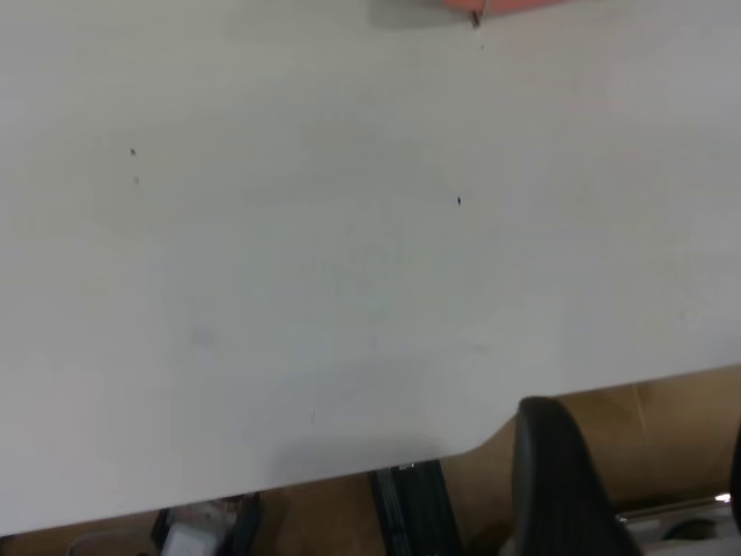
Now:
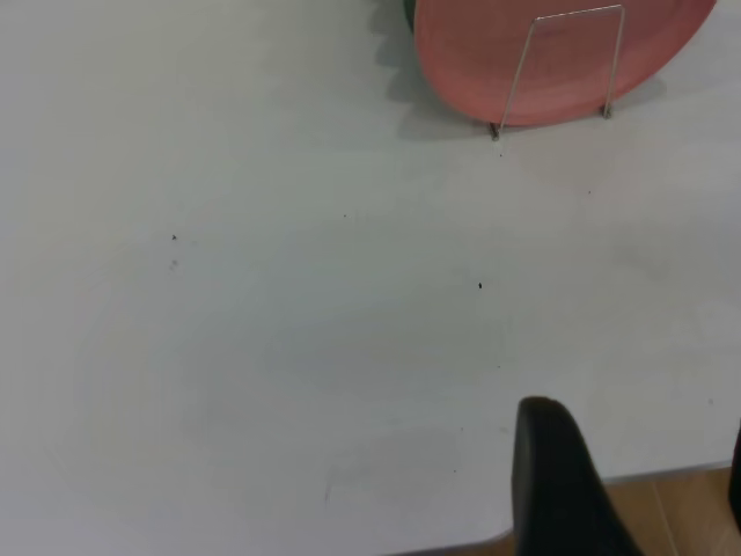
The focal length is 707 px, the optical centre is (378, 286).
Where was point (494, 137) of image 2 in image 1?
[475, 24]
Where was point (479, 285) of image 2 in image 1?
[458, 200]
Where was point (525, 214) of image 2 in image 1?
[507, 118]
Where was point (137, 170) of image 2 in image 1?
[84, 70]
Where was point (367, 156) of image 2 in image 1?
[337, 49]
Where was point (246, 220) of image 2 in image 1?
[210, 129]
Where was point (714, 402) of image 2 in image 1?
[684, 316]
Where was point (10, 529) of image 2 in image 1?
[14, 458]
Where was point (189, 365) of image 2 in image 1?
[168, 292]
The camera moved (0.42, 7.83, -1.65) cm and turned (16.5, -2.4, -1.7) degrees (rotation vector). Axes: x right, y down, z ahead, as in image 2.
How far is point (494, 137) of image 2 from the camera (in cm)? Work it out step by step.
Match in image 1: (475, 24)
Lens distortion: small
Without the rotation = (475, 24) rotated by (-16.5, 2.4, 1.7) degrees = (503, 241)
Parallax in y = 241 - 137 = 104 px
Pixels from centre = 241 - 286 = -45 px
Depth = (focal length · move down - pixels from centre · move ahead) / parallax = (707 · 7.83 - (-45) · (-1.65)) / 104 = (5535.81 - 74.25) / 104 = 5461.56 / 104 = 52.5 cm
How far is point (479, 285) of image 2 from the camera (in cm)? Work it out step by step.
Match in image 1: (458, 200)
Lens distortion: small
Without the rotation = (458, 200) rotated by (-16.5, 2.4, 1.7) degrees = (489, 408)
Parallax in y = 408 - 285 = 123 px
Pixels from centre = 408 - 286 = 122 px
Depth = (focal length · move down - pixels from centre · move ahead) / parallax = (707 · 7.83 - 122 · (-1.65)) / 123 = (5535.81 - (-201.3)) / 123 = 5737.11 / 123 = 46.6 cm
